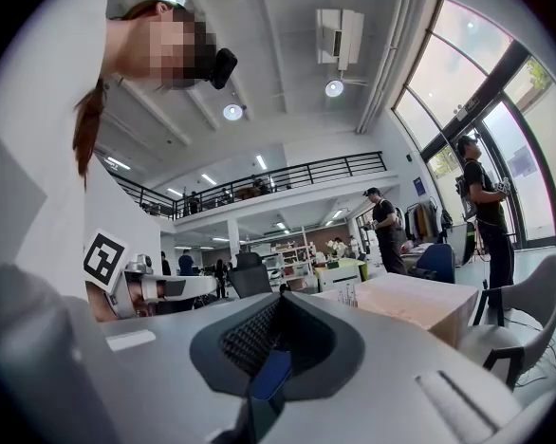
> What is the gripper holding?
Nothing that can be seen
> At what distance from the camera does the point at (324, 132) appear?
About 14.9 feet from the camera.
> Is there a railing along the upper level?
Yes, a black one
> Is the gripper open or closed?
It's hard to tell from this view whether the gripper is open or closed.
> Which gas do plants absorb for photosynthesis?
Carbon dioxide
